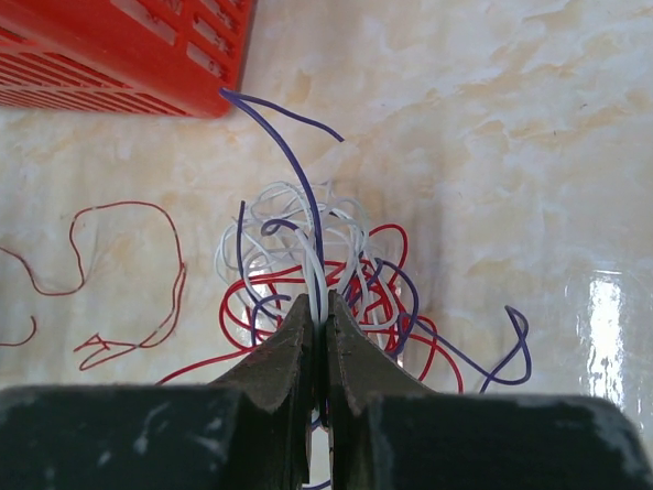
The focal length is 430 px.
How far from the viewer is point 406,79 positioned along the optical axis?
0.232 m

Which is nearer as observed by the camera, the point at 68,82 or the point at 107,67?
the point at 107,67

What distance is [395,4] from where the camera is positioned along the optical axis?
0.238 m

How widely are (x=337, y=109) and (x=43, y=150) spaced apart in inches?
9.38

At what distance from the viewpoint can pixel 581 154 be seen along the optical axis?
198 mm

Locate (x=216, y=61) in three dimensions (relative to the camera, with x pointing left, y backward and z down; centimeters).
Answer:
(6.0, -23.5, -10.1)

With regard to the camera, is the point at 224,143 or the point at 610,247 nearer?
the point at 610,247

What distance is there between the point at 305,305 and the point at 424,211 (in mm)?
115

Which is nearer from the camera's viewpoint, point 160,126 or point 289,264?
point 289,264

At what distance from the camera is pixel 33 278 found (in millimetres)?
320

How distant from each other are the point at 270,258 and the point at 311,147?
2.68 inches

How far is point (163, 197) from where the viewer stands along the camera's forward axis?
28.4cm

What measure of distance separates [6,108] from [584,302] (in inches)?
16.98

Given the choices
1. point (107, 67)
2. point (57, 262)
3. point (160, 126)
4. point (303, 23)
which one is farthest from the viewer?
point (57, 262)

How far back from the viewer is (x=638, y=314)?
7.25 inches

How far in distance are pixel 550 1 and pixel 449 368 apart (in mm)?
188

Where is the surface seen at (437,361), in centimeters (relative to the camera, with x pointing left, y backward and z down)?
(-5.5, -21.2, 5.8)

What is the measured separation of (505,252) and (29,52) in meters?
0.224

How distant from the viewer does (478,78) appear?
0.218 meters

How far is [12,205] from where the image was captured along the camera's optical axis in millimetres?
336

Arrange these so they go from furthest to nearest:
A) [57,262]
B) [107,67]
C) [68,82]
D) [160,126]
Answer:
1. [57,262]
2. [160,126]
3. [68,82]
4. [107,67]

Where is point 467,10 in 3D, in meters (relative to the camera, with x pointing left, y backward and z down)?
(-0.074, -0.223, -0.123)

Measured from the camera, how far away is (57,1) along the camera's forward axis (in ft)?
0.474
